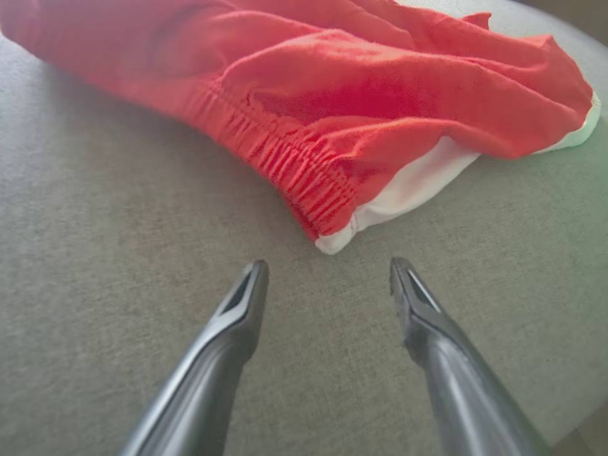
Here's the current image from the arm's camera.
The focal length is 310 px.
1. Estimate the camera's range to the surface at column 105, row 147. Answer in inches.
Roughly 5.1 inches.
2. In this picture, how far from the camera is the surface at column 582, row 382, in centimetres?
14.5 centimetres from the camera.
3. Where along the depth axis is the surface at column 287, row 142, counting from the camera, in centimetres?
Roughly 11.0 centimetres from the viewpoint.
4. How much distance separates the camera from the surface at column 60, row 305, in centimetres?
About 9.8 centimetres.
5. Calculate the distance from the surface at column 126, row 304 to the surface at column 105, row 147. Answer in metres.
The distance is about 0.066 metres.
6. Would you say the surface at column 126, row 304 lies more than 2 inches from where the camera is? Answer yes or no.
yes
